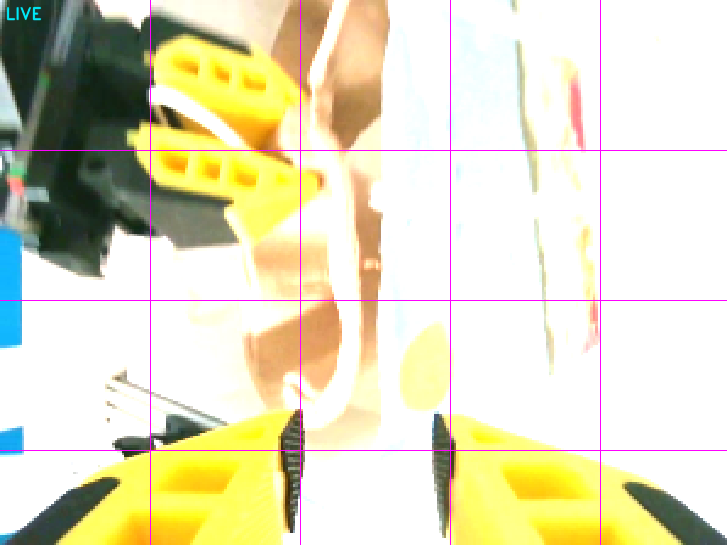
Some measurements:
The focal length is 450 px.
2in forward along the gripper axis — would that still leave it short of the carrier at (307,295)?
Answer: yes
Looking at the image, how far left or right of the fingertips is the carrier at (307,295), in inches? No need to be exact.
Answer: left 1in
